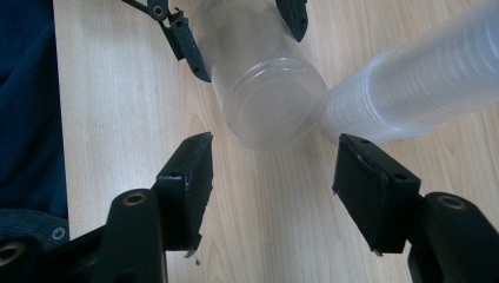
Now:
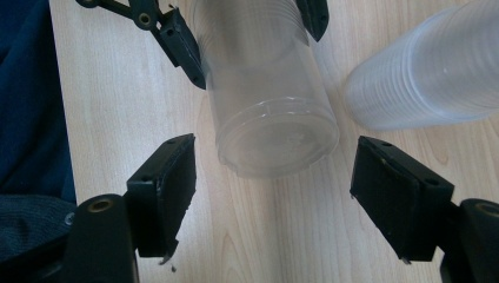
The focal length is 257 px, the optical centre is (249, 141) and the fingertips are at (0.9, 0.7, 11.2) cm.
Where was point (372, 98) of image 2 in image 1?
[342, 119]
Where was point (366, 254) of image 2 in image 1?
[343, 261]
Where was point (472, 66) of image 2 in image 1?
[412, 91]
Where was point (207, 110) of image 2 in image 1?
[197, 127]
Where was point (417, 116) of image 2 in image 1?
[379, 132]
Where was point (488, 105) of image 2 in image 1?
[431, 122]
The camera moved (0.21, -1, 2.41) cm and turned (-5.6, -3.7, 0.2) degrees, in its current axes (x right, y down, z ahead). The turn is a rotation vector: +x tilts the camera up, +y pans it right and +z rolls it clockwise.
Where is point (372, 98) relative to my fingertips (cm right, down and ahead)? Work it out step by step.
Same point in image 1: (342, 119)
Lens distortion: small, but there's too little parallax to triangulate reliably
Depth ~ 20.1 cm
Right of the camera = (x - centre x) * depth / focal length = (372 - 249) * 20.1 / 257 = 9.6 cm
Down from the camera = (y - centre y) * depth / focal length = (98 - 141) * 20.1 / 257 = -3.4 cm
From the fingertips = (right, down, depth) - fingertips = (9.6, -3.4, 20.1) - (0.9, 0.7, 11.2) = (8.7, -4.1, 8.9) cm
Between the fingers? no
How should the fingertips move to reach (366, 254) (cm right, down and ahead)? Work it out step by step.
Same point in image 1: (343, 261)
Lens distortion: small
With the camera's turn undone = (343, 261) rotated by (5.6, 3.7, -0.2) degrees = (358, 234)
Shift in y = 234 - 254 = -20 px
Pixels from centre = 234 - 141 = 93 px
Depth = (focal length * move down - pixels from centre * move ahead) / shift = (257 * (-1) - 93 * 2.41) / (-20) = (-257 - 224.13) / (-20) = -481.13 / (-20) = 24.1 cm
Right of the camera ~ 11.1 cm
Down from the camera ~ 10.7 cm
From the fingertips = (right, down, depth) - fingertips = (11.1, 10.7, 24.1) - (0.9, 0.7, 11.2) = (10.2, 10.0, 12.9) cm
Between the fingers? no
